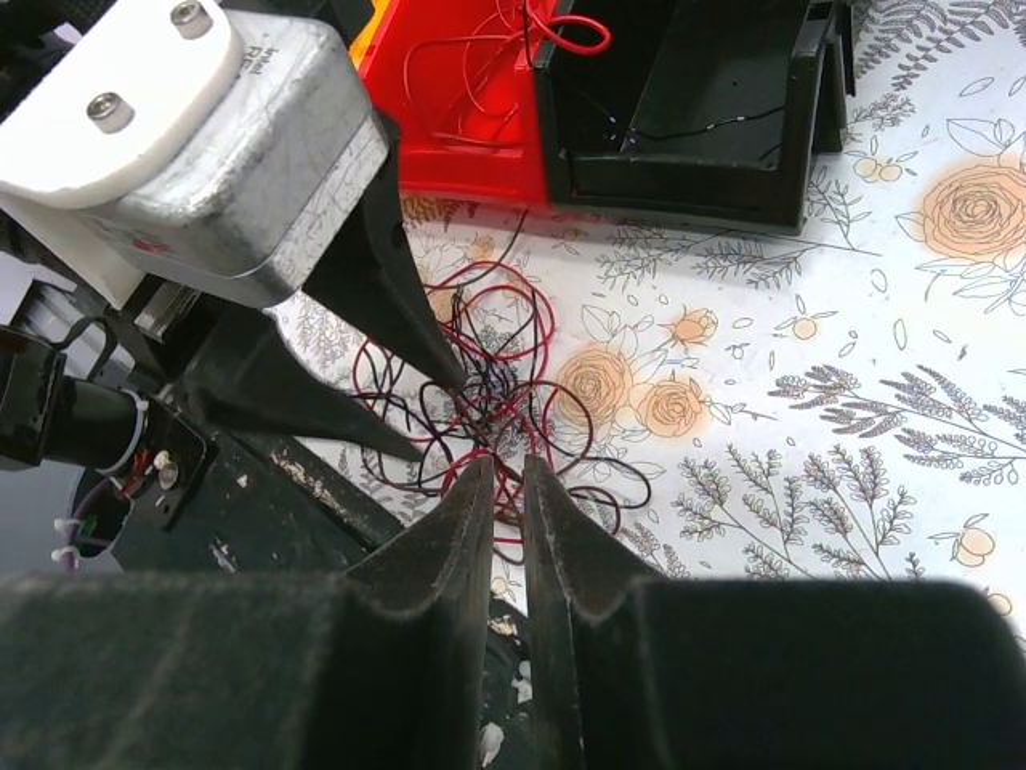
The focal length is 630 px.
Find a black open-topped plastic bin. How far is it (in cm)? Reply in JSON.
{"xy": [646, 135], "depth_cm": 31.0}
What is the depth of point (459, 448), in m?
0.334
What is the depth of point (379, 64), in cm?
34.3
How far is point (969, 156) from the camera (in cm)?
25.0
